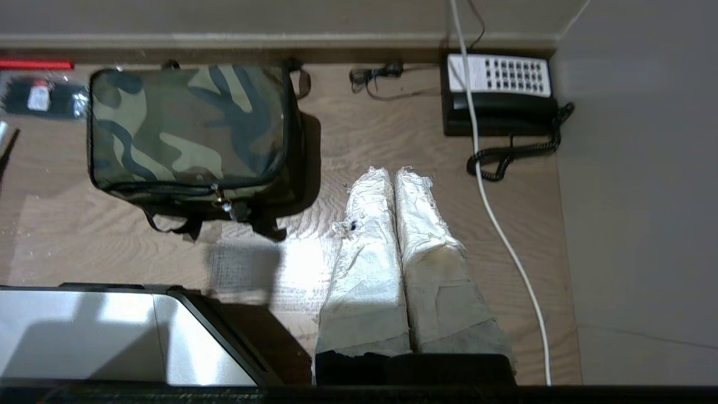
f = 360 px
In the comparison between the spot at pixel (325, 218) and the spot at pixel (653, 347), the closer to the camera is the spot at pixel (653, 347).
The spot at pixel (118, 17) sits 66.6 centimeters from the camera.
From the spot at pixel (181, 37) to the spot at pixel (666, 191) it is 84.1 centimeters.
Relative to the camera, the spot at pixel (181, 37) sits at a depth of 71.0 centimeters.
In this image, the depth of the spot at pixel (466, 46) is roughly 71.6 centimeters.
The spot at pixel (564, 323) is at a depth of 65.1 centimeters.
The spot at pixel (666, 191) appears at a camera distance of 44.7 centimeters.
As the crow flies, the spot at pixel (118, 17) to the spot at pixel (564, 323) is 99.2 centimeters.
